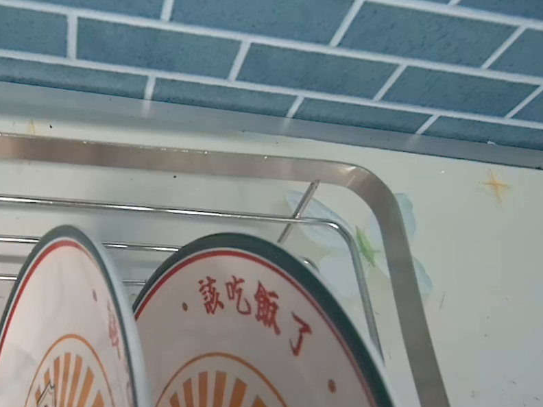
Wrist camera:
**distance camera the spot at (281, 349)**
0.142 metres.

**Can you estimate how far the spot at (404, 305) is from the spot at (281, 349)?**
0.094 metres.

**How much distance separates the camera from the spot at (136, 136)?**
0.351 metres.

